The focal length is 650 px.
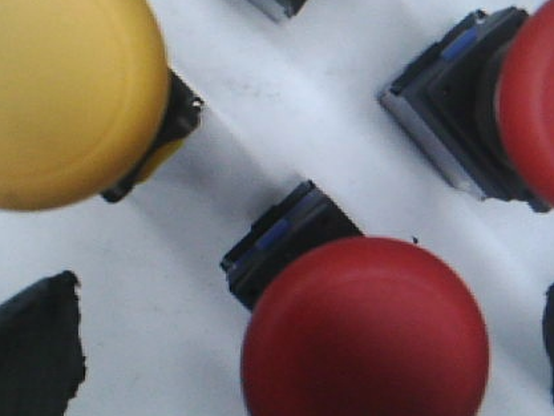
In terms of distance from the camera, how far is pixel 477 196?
15.7cm

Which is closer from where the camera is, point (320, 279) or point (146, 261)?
point (320, 279)

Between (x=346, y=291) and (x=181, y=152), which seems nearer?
(x=346, y=291)

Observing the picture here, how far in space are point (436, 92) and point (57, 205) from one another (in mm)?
78

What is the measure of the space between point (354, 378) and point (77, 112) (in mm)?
55

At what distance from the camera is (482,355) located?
0.334 feet

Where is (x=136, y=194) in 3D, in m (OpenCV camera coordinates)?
(-0.035, -0.003, 0.166)

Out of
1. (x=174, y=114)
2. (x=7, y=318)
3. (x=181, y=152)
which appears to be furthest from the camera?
(x=181, y=152)

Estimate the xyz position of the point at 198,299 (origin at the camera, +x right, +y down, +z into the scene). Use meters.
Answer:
(-0.020, 0.023, 0.171)

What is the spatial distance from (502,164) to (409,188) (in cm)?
4.3

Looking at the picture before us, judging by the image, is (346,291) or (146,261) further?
(146,261)

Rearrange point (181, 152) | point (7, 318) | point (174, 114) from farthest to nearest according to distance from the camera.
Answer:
1. point (181, 152)
2. point (174, 114)
3. point (7, 318)

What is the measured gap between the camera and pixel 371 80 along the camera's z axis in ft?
0.547

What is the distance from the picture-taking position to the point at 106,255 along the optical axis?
0.550 feet

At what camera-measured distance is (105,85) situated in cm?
8.9

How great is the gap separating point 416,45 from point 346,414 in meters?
0.102

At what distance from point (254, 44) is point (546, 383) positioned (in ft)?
0.400

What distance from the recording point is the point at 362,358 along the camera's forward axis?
0.326 ft

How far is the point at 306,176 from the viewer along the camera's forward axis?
0.169m

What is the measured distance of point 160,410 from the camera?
173 mm

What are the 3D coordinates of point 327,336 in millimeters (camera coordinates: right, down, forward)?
(8, 19, 99)

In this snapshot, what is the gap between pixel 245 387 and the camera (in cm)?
10.4
